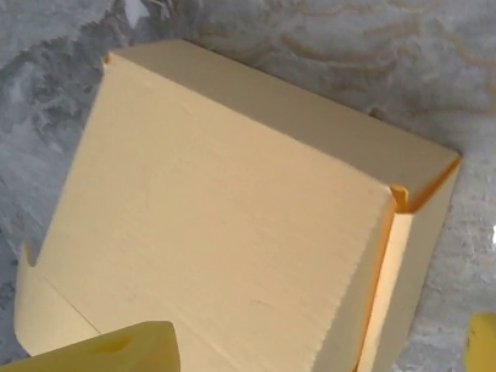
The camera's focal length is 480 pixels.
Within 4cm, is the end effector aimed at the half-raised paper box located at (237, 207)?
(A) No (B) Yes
(B)
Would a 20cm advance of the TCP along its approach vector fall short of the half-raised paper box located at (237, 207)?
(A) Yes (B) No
(B)
